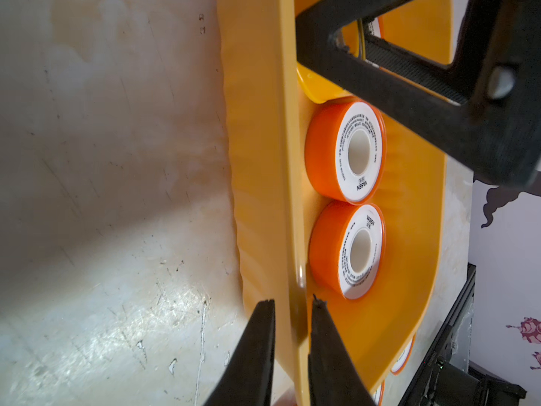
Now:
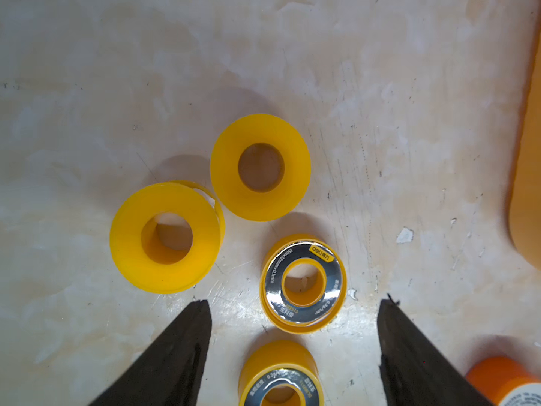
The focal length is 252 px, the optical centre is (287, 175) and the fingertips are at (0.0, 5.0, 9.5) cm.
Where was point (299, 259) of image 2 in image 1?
out of view
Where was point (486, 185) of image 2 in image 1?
[207, 287]
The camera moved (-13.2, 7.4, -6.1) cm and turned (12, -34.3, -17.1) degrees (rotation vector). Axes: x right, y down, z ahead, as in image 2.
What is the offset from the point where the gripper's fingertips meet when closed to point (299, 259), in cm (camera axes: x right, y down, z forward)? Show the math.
In image 1: out of view, so can't triangulate
Depth by eye: about 15.5 cm
Right of the camera: about 0.8 cm
Down from the camera: about 4.9 cm
From the fingertips = (right, down, depth) - fingertips = (0.8, 4.9, 15.5) - (0.0, 5.0, 9.5) = (0.8, -0.1, 6.0) cm
Between the fingers? no
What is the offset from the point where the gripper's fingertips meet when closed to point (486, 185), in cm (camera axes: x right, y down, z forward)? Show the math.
In image 1: (207, 287)
Lens distortion: small
Corrected for the turn = (207, 287) rotated by (-12, 34.3, 17.1) degrees = (320, 342)
Parallax in x = 320 - 486 = -166 px
Pixels from centre = 320 - 287 = 33 px
Depth = (focal length * move right - pixels from centre * move ahead) / parallax = (252 * (-13.2) - 33 * (-6.1)) / (-166) = (-3326.4 - (-201.3)) / (-166) = -3125.1 / (-166) = 18.8 cm
Right of the camera = (x - centre x) * depth / focal length = (486 - 287) * 18.8 / 252 = 14.8 cm
Down from the camera = (y - centre y) * depth / focal length = (185 - 175) * 18.8 / 252 = 0.7 cm
From the fingertips = (right, down, depth) - fingertips = (14.8, 0.7, 18.8) - (0.0, 5.0, 9.5) = (14.8, -4.3, 9.3) cm
Between the fingers? no
